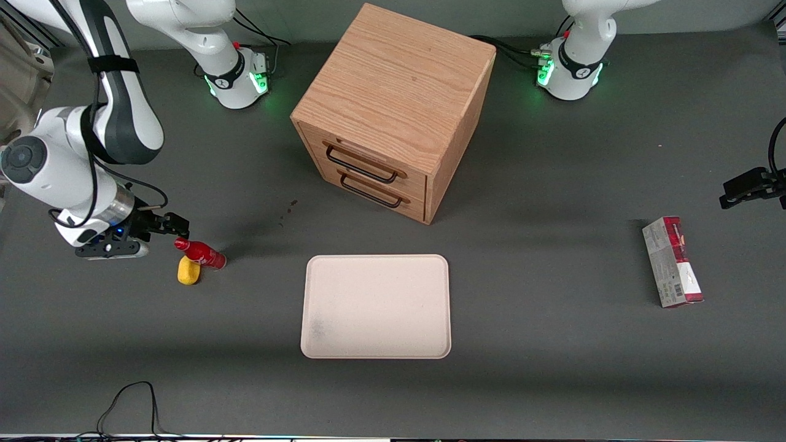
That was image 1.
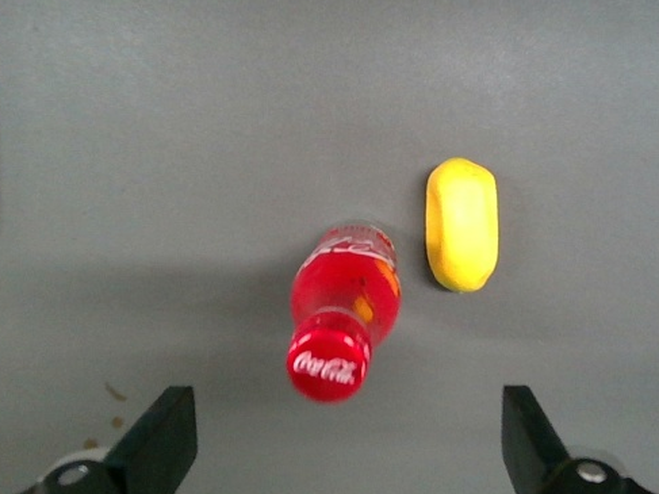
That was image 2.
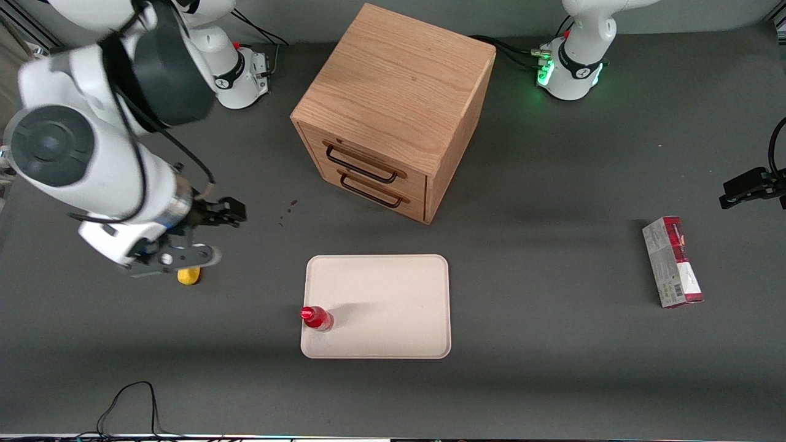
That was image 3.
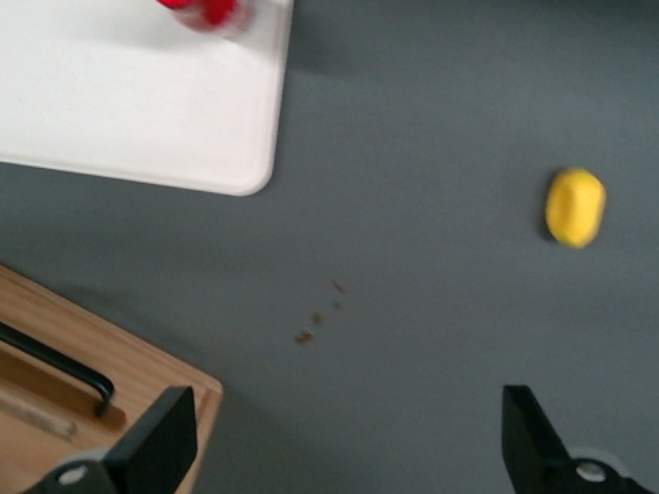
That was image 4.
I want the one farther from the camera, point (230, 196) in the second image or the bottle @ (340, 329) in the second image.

Point (230, 196) in the second image

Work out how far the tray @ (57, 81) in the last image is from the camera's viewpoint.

20.2 inches

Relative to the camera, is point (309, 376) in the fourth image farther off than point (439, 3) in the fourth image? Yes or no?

Yes

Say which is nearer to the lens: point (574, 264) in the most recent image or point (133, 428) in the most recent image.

Point (133, 428) in the most recent image

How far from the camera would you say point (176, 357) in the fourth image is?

24.4 inches

